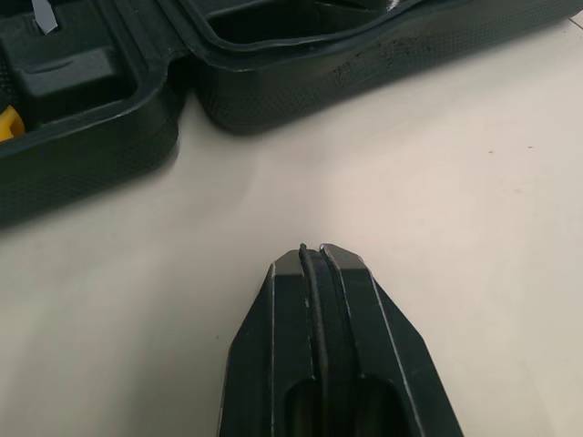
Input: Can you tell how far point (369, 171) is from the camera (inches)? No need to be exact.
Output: About 5 in
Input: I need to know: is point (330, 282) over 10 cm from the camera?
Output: Nope
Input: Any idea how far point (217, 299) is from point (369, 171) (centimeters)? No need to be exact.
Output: About 6 cm
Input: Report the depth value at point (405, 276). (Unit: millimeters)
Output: About 98 mm
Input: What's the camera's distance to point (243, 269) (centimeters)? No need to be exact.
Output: About 10 cm
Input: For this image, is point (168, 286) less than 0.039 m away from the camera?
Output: Nope
